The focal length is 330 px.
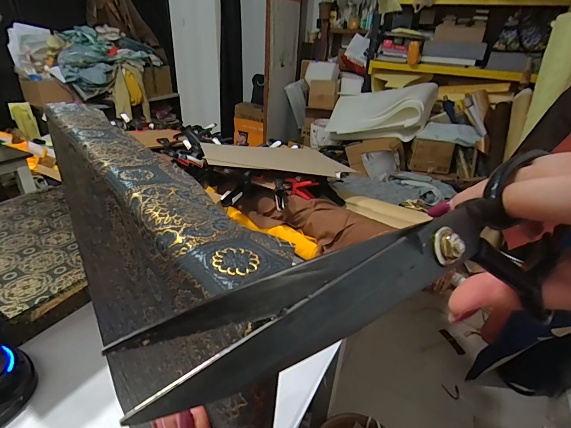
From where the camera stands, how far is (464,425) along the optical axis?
115.1cm

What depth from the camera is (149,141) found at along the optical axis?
1.263m

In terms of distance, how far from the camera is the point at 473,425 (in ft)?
3.736

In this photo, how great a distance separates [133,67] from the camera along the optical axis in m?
2.120

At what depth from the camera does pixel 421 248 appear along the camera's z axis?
0.399 feet

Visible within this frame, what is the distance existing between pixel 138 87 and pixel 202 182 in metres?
1.578

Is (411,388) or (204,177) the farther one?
(411,388)

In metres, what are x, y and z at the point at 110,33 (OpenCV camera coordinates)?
(-1.134, -1.174, 2.109)

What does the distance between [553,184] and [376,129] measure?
211.5 cm

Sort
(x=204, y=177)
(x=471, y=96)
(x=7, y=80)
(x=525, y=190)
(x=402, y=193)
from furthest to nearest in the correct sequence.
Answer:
1. (x=471, y=96)
2. (x=7, y=80)
3. (x=402, y=193)
4. (x=204, y=177)
5. (x=525, y=190)

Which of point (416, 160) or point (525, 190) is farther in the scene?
point (416, 160)

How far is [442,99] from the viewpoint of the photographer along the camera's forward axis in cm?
220.1

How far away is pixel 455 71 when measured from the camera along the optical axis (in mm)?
2143

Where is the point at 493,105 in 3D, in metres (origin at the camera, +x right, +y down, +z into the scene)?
(1.295, -0.677, 2.025)

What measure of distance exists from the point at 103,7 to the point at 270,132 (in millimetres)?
1379

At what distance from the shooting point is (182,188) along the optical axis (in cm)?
17.3

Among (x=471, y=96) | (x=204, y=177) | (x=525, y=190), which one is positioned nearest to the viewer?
(x=525, y=190)

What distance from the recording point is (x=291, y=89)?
8.872ft

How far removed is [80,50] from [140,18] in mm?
515

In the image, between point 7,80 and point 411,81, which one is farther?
point 411,81

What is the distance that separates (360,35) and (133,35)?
1.641 m

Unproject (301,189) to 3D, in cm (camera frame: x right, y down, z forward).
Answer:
(4.5, -7.0, 94.1)

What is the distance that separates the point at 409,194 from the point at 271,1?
190.0cm
